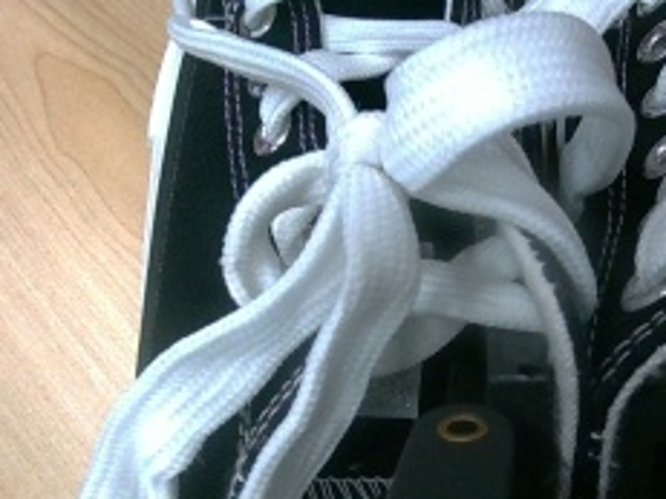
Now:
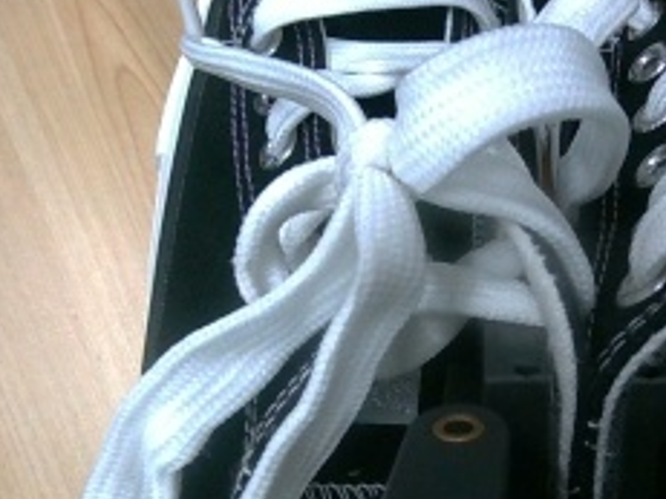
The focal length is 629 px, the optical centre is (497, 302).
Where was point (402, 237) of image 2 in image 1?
moved
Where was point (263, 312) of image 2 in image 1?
moved
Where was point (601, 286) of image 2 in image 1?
moved
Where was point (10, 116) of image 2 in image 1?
out of view
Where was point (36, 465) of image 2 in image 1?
out of view
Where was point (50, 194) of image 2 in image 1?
out of view
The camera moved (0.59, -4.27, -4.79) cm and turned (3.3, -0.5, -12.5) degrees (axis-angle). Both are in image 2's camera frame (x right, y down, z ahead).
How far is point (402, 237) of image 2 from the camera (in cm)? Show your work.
Match in image 1: it moved, so can't triangulate
Depth ≈ 8.3 cm
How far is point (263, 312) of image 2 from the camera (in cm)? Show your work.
Match in image 1: it moved, so can't triangulate
Depth ≈ 8.7 cm
